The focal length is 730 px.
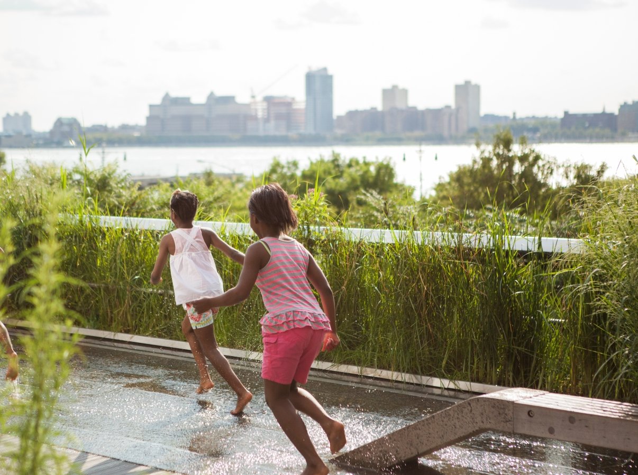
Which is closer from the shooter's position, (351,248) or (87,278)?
(351,248)

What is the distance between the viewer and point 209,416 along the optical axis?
493cm

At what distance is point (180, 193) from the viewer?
5.07 metres

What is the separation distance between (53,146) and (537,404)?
220ft

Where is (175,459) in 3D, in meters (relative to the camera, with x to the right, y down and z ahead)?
(-0.80, 1.24, 4.04)

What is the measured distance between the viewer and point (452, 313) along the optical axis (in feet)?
18.2

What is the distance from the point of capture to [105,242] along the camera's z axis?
7520mm

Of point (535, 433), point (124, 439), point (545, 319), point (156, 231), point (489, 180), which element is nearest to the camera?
point (535, 433)

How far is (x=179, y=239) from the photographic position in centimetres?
512

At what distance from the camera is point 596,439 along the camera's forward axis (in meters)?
3.38

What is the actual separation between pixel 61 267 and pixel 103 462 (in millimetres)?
4154

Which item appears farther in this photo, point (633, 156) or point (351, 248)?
point (351, 248)

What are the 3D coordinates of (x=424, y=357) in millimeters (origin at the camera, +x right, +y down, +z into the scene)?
(823, 937, 5676)

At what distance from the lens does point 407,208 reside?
6.77 meters

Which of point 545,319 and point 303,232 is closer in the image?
point 545,319

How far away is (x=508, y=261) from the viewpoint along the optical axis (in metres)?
5.37

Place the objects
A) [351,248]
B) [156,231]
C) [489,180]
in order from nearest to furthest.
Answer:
[351,248] → [156,231] → [489,180]

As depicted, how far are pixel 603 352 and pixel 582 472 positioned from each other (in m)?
1.18

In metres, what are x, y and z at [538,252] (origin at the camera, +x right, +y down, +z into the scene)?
(1.68, 0.12, 5.55)

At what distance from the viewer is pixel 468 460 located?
4.06 meters

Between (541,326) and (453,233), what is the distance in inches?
37.8

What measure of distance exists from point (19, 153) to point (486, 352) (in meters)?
8.05

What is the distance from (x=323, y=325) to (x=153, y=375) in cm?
272
